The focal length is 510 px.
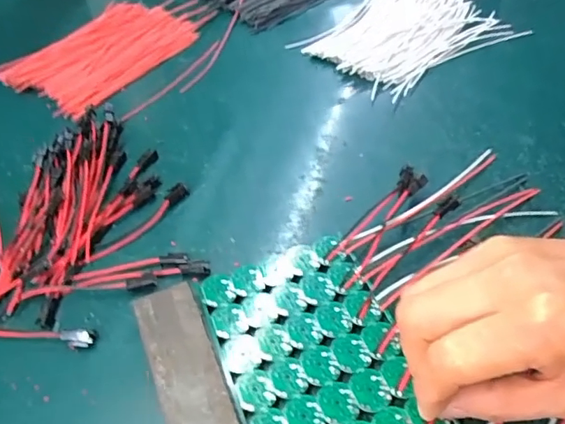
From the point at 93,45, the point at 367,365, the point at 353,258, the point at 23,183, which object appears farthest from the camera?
the point at 93,45

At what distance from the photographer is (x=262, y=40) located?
1.587 ft

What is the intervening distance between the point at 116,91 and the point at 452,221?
0.305m

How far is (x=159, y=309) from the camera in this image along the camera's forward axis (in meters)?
0.288

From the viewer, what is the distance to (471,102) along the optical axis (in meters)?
0.414

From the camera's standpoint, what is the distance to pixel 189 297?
293mm

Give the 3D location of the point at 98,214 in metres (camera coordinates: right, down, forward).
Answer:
(-0.129, 0.002, 0.350)

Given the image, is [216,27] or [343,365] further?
[216,27]

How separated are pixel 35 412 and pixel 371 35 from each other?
0.389 metres

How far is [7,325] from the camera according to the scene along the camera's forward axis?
301 mm

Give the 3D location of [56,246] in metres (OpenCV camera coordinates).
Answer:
(-0.149, 0.023, 0.329)

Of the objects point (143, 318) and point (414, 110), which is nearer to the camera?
point (143, 318)

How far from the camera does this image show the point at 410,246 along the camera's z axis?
31.9cm

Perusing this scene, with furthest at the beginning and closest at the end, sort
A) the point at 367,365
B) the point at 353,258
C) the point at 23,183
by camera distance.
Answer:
the point at 23,183 > the point at 353,258 > the point at 367,365

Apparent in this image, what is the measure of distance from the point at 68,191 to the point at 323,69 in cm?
23.6

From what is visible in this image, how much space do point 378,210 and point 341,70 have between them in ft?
0.521

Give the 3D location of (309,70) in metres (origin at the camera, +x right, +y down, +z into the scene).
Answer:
(0.024, -0.125, 0.454)

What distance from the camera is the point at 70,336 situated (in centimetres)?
29.1

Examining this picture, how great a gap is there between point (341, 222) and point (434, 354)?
131 millimetres

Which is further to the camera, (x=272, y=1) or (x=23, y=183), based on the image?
(x=272, y=1)

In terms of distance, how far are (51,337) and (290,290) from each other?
144 millimetres

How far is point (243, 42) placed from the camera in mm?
483

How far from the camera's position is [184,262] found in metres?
0.322
